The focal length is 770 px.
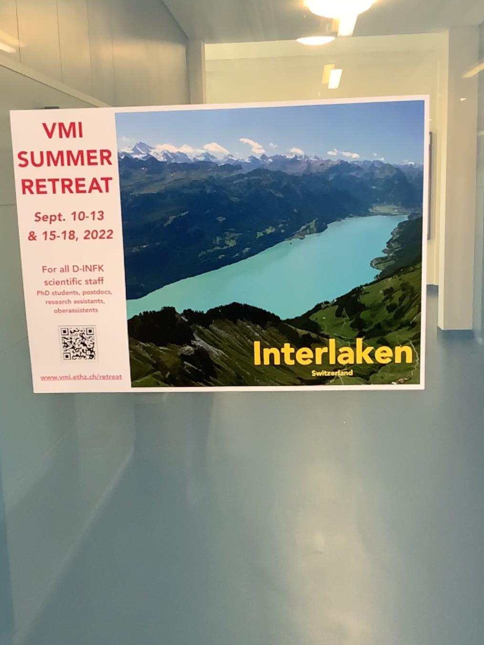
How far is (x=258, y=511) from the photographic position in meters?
3.92

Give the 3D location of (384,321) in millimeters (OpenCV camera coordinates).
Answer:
(148, -1, 797)

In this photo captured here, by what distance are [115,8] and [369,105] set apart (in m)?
4.25

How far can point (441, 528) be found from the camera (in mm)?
3596

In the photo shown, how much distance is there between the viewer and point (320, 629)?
285 cm

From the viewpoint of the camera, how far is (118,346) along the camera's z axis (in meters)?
0.82

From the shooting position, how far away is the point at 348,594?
3.10m

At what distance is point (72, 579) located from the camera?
10.7ft

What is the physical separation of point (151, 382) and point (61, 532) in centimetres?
268

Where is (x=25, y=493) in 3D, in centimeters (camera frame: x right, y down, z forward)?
(-82, 65, 291)

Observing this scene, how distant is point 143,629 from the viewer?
113 inches

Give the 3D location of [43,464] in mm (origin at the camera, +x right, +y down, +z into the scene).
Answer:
(-794, 568, 3058)

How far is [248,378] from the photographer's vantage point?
2.66 feet

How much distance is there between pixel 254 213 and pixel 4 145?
6.63 ft

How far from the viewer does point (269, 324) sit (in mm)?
805

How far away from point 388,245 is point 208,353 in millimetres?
217

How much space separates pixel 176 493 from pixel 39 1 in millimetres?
2510

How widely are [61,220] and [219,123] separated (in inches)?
7.6
